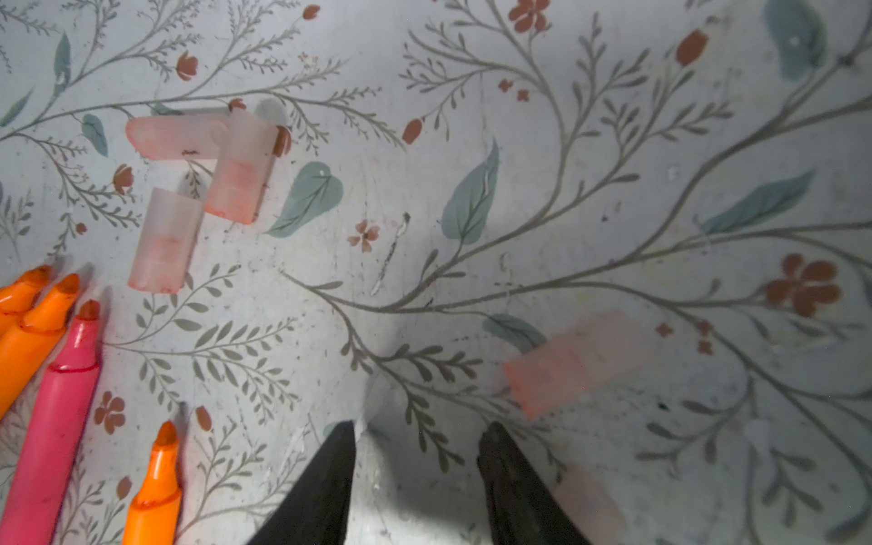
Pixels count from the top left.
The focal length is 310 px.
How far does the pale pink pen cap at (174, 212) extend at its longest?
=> Approximately 3.5 centimetres.
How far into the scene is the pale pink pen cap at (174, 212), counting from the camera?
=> Approximately 11.2 centimetres.
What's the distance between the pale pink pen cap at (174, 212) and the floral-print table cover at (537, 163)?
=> Approximately 12.9 centimetres.
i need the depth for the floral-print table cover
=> Approximately 9.6 centimetres.
